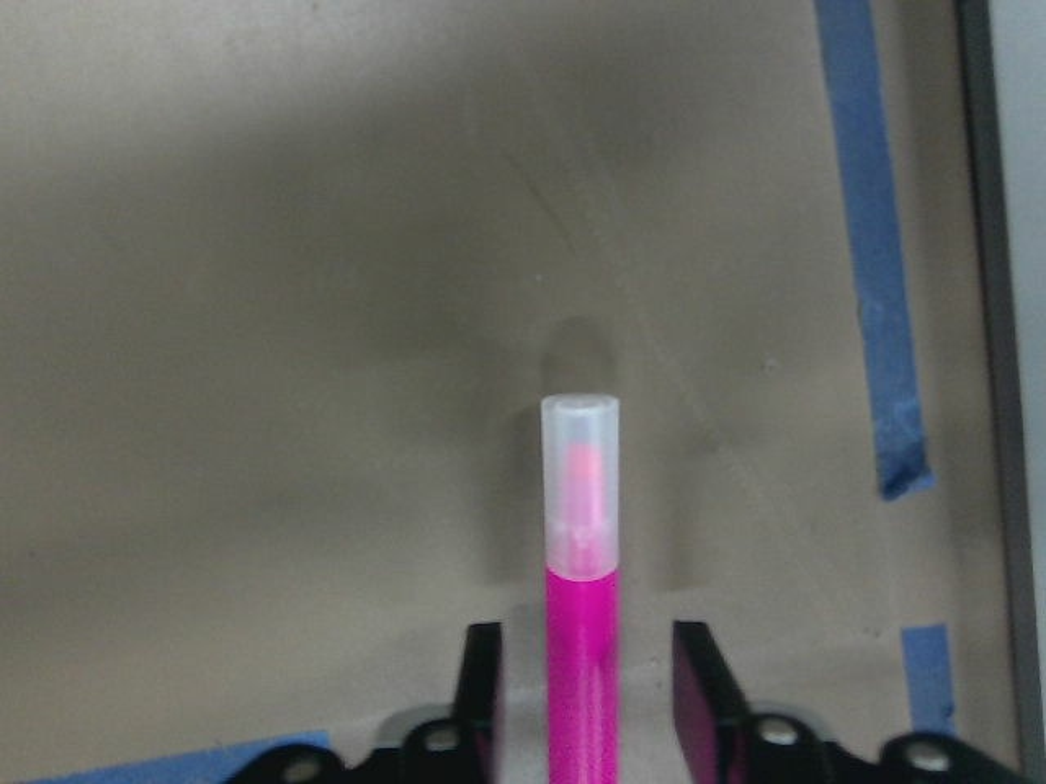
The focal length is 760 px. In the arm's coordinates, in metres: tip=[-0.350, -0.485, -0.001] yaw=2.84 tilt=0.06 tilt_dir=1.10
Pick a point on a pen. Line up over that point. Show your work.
Pen: pixel (579, 423)
Going straight down, the gripper lands at: (586, 666)
Offset right in the picture ~ -0.001 m
Offset up in the picture ~ 0.052 m
Picture right, in the arm's axes = (cos(yaw), sin(yaw)) = (cos(2.84), sin(2.84)) = (-0.955, 0.297)
Picture up, in the arm's axes = (-sin(yaw), cos(yaw)) = (-0.297, -0.955)
Move = offset right * picture right + offset up * picture up = -0.001 * (-0.955, 0.297) + 0.052 * (-0.297, -0.955) = (-0.014, -0.050) m
Target = tip + move = (-0.350, -0.485) + (-0.014, -0.050) = (-0.364, -0.535) m
Distance to move = sqrt((-0.014)**2 + (-0.050)**2) = 0.052 m
Lined up already (within 0.02 m)? 0.052 >= 0.02, so no
